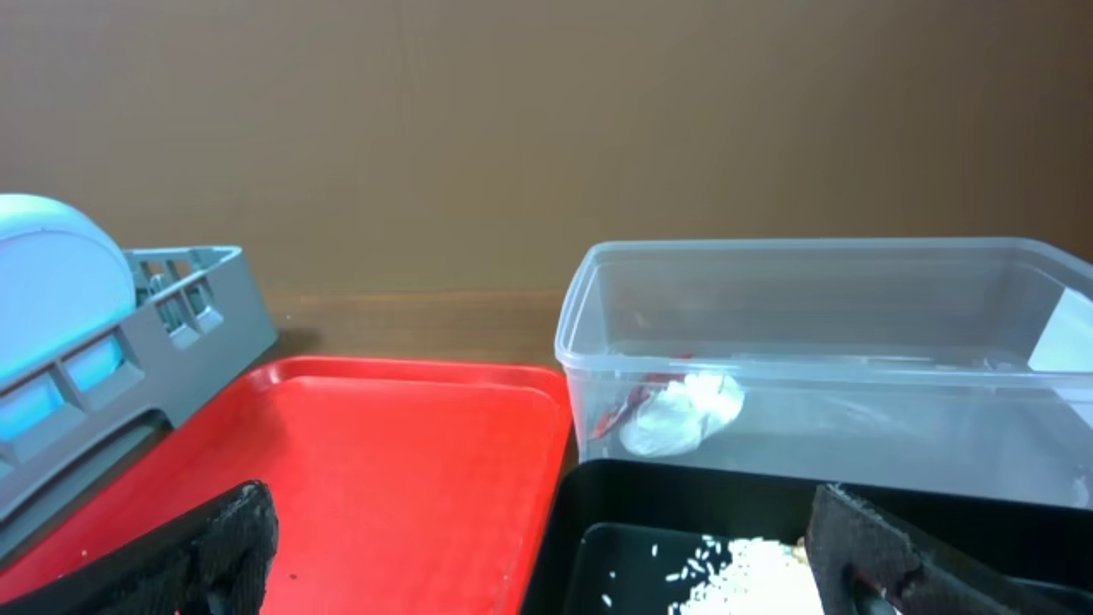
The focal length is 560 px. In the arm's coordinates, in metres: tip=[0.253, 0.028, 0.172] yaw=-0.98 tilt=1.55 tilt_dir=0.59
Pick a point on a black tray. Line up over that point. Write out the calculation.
Black tray: pixel (632, 506)
Spot straight below the gripper: below the picture
Offset right in the picture: about 0.037 m
Offset up in the picture: about 0.164 m
Picture right, in the arm's axes = (cos(yaw), sin(yaw)) = (cos(-0.98), sin(-0.98)) = (0.557, -0.830)
Picture up, in the arm's axes = (-sin(yaw), cos(yaw)) = (0.830, 0.557)
Move = offset right * picture right + offset up * picture up = 0.037 * (0.557, -0.830) + 0.164 * (0.830, 0.557) = (0.157, 0.061) m
New position = tip + move = (0.253, 0.028) + (0.157, 0.061) = (0.410, 0.089) m
Length of the move = sqrt(0.157^2 + 0.061^2) = 0.168 m
Already lined up (within 0.02 m)? 0.168 >= 0.02, so no
